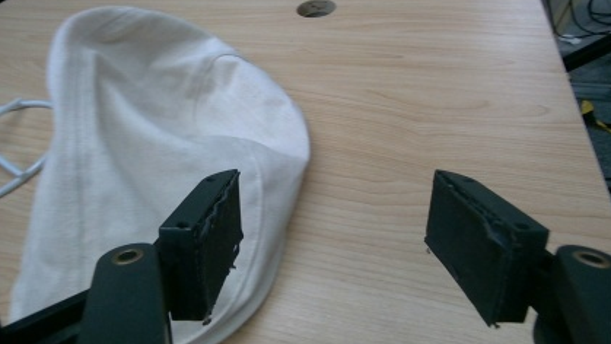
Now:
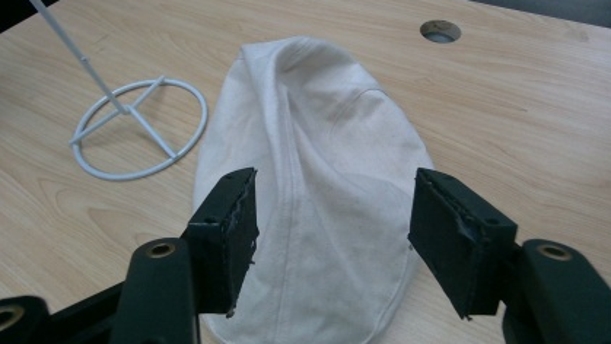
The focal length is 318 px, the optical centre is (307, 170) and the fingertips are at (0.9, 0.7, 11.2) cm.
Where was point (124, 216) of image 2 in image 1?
out of view
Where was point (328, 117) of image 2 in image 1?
[187, 94]
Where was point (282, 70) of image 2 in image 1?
[98, 39]
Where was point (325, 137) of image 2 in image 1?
[187, 115]
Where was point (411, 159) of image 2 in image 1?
[278, 116]
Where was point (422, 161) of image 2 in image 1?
[290, 115]
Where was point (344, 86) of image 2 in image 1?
[194, 57]
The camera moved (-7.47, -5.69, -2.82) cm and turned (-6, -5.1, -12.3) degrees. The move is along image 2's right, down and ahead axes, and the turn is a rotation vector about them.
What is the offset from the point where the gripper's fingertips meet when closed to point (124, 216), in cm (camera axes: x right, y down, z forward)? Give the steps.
Same point in image 1: out of view, so can't triangulate
Depth ≈ 27.1 cm
Right of the camera = (x - centre x) × depth / focal length = (124 - 307) × 27.1 / 318 = -15.6 cm
Down from the camera = (y - centre y) × depth / focal length = (216 - 170) × 27.1 / 318 = 3.9 cm
From the fingertips = (right, down, depth) - fingertips = (-15.6, 3.9, 27.1) - (0.9, 0.7, 11.2) = (-16.5, 3.2, 15.9) cm
Would closing now pinch that exact spot? no
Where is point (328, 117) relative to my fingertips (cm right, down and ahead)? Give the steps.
Same point in image 1: (187, 94)
Lens distortion: small
Without the rotation = (187, 94) rotated by (6, 5.1, 12.3) degrees = (237, 39)
Disparity in x = 237 - 328 = -91 px
Pixels from centre = 237 - 307 = -70 px
Depth = (focal length × move right - pixels from centre × move ahead) / disparity = (318 × (-7.47) - (-70) × (-2.82)) / (-91) = (-2375.46 - 197.4) / (-91) = -2572.86 / (-91) = 28.3 cm
Right of the camera = (x - centre x) × depth / focal length = (328 - 307) × 28.3 / 318 = 1.9 cm
Down from the camera = (y - centre y) × depth / focal length = (117 - 170) × 28.3 / 318 = -4.7 cm
From the fingertips = (right, down, depth) - fingertips = (1.9, -4.7, 28.3) - (0.9, 0.7, 11.2) = (1.0, -5.4, 17.1) cm
Would closing now pinch that exact spot? no
